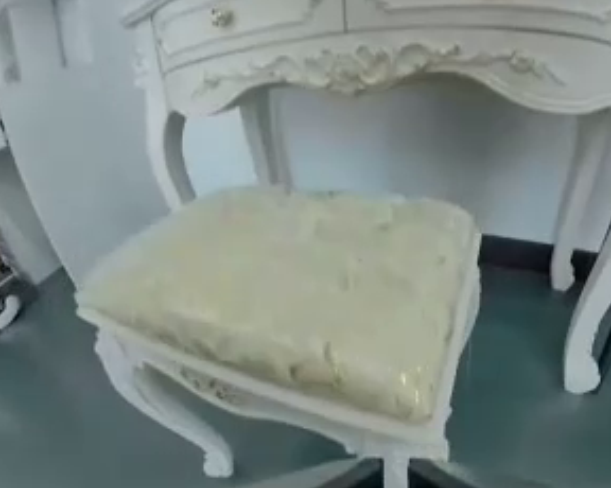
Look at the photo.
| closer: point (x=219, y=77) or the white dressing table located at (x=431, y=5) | The white dressing table located at (x=431, y=5) |
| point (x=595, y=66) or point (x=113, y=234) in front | Point (x=595, y=66) |
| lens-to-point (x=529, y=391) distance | 51 cm |
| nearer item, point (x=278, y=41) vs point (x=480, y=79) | Point (x=480, y=79) |
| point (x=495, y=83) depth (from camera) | 36 cm |
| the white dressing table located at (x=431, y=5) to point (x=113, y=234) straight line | 124 cm |
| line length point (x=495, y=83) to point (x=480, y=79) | 2 cm |
